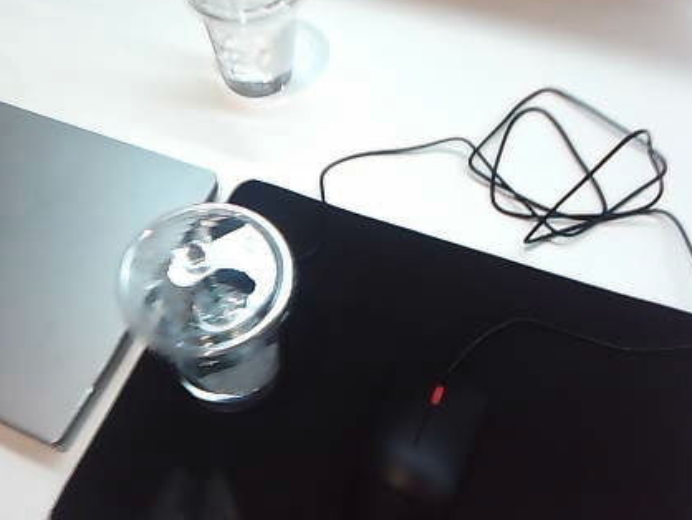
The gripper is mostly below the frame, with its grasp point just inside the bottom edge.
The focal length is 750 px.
Which way is the mouse at pixel (421,456), left or right of the gripper jaws?
Answer: It's right for the mouse at pixel (421,456).
Robot, how far forward along the tool axis is the mouse at pixel (421,456) from your fingertips? A rough figure will do.
Answer: 0.24 m ahead.
